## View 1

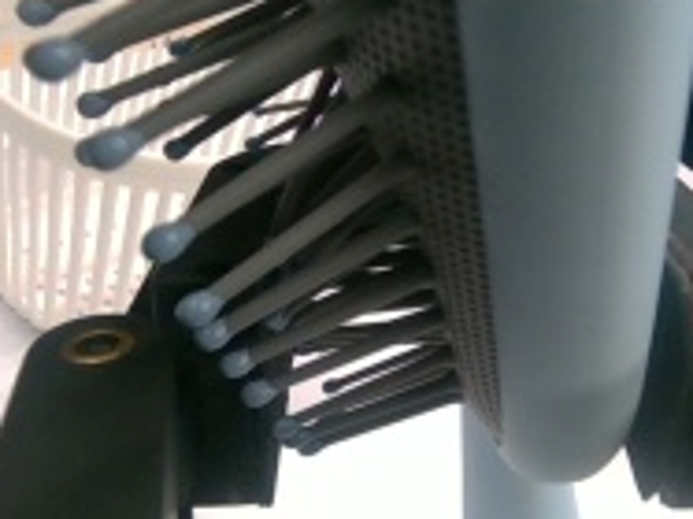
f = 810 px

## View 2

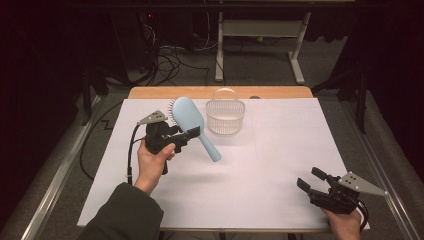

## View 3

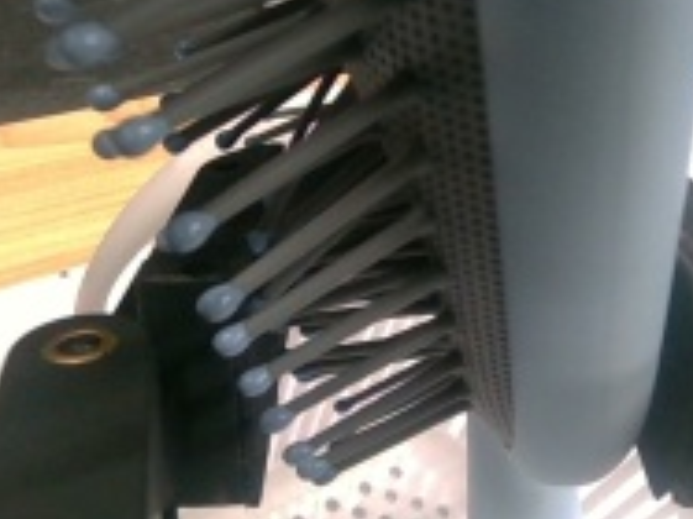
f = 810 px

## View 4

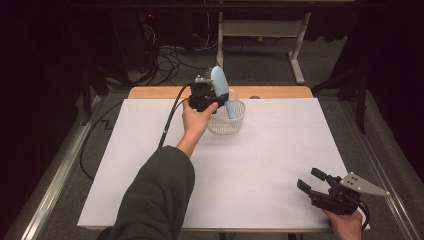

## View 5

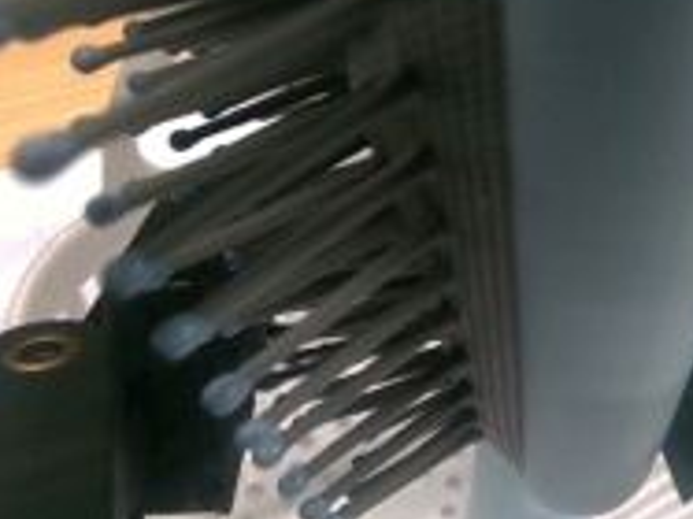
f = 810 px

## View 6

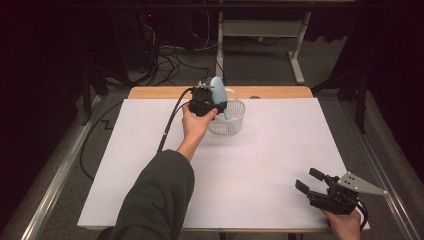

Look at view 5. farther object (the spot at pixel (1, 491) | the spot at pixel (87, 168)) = the spot at pixel (87, 168)
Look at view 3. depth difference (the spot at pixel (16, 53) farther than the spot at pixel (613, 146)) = 1327 millimetres
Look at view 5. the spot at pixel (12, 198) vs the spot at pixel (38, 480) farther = the spot at pixel (12, 198)
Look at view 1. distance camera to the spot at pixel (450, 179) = 67 millimetres
